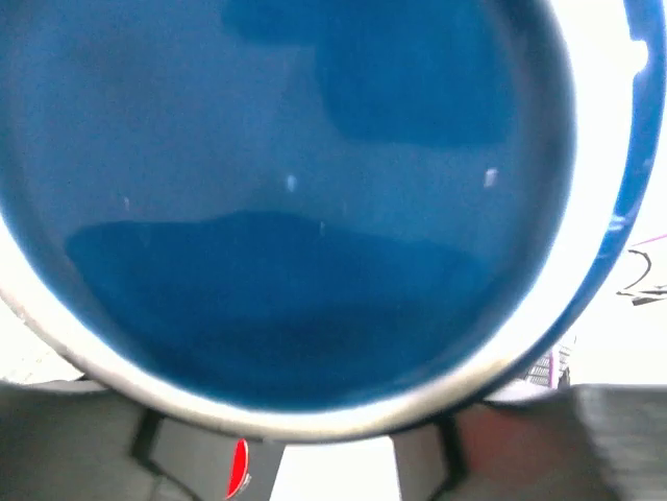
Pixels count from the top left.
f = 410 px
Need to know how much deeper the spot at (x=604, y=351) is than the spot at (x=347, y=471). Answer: The spot at (x=604, y=351) is 34.3 centimetres farther back.
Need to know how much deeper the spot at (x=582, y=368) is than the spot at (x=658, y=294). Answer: The spot at (x=582, y=368) is 48.9 centimetres farther back.
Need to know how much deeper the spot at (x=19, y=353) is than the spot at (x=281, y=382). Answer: The spot at (x=19, y=353) is 35.0 centimetres farther back.
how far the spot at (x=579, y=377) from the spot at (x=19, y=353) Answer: approx 126.7 centimetres
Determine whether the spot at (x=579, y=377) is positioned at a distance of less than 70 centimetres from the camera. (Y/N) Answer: N.
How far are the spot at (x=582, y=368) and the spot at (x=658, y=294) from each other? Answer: Somewhere around 58.1 centimetres.
